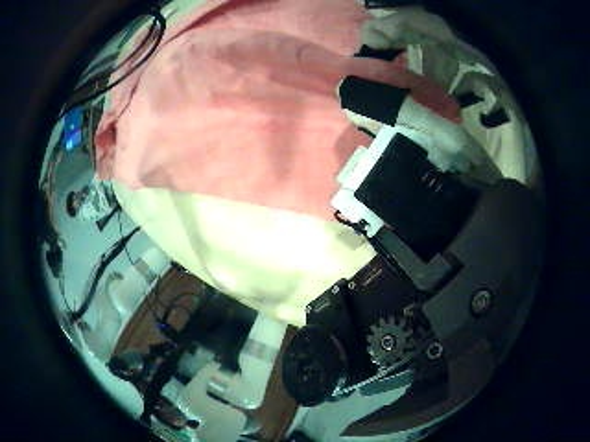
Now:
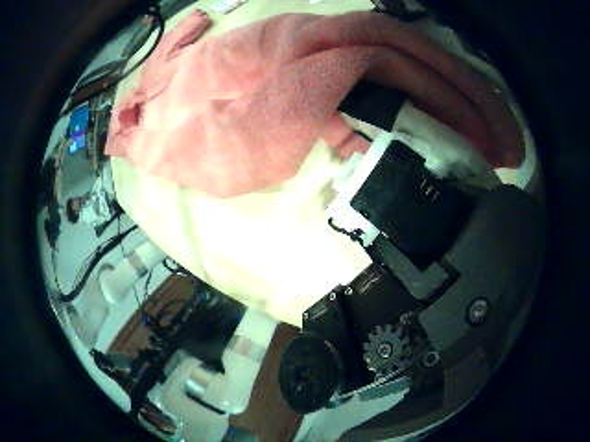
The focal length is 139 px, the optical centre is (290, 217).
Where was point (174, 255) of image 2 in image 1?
[180, 259]
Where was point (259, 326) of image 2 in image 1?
[270, 328]
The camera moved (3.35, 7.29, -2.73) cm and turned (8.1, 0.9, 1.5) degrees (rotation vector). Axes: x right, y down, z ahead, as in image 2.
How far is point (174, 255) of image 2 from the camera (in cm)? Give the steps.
Same point in image 1: (180, 259)
Lens distortion: too large to triangulate
Depth: about 32.4 cm
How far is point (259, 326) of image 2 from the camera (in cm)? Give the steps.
Same point in image 1: (270, 328)
Lens distortion: too large to triangulate
Depth: about 28.5 cm
